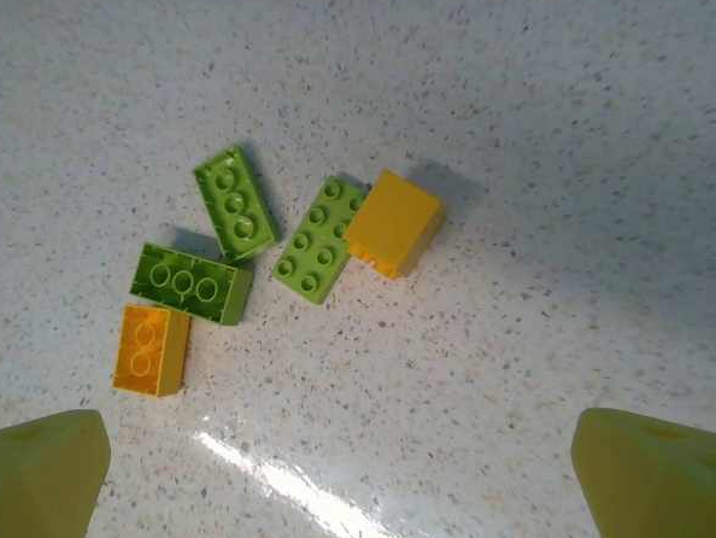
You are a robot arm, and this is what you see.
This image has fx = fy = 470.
<question>To move the view from the orange lego seen at 395,223 over to the green brick seen at 246,229, should the frame pan right or left? Format: JSON</question>
<answer>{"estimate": "left"}</answer>
<question>Pushing the orange lego seen at 395,223 in a straight line until it touches the green brick seen at 246,229: which way does the orange lego seen at 395,223 travel in the camera's view, left or right? Format: JSON</question>
<answer>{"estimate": "left"}</answer>
